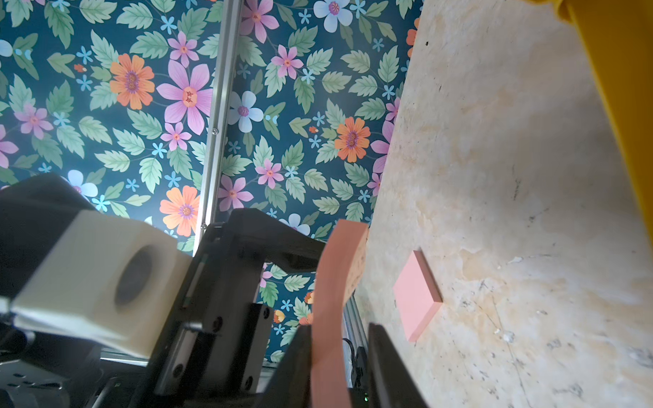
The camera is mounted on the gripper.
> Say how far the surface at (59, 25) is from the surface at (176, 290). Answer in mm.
~716mm
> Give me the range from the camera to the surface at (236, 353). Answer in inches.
~6in
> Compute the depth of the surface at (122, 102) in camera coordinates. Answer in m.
~0.55m
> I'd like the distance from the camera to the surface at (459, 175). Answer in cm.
~27cm
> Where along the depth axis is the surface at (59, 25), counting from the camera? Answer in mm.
~505mm
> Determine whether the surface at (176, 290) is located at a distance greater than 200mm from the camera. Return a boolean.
false
